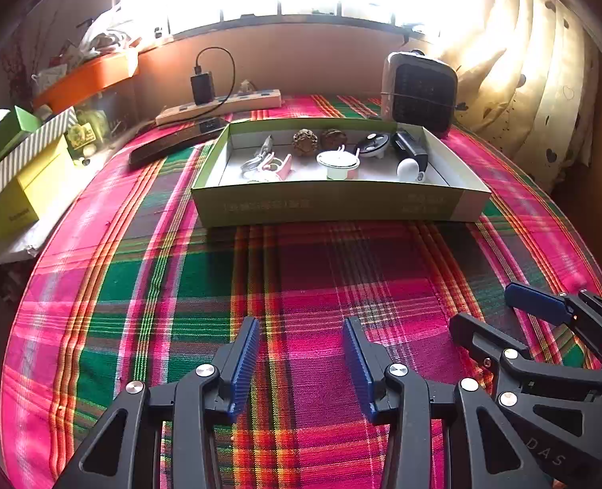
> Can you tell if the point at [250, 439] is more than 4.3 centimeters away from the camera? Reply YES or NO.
YES
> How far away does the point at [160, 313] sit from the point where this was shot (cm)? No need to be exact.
about 13 centimeters
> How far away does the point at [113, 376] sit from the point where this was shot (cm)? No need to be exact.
about 10 centimeters
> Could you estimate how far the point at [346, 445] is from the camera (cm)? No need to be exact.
about 8 centimeters
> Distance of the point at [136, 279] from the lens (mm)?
about 147 millimeters
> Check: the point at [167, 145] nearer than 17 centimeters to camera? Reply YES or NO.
NO
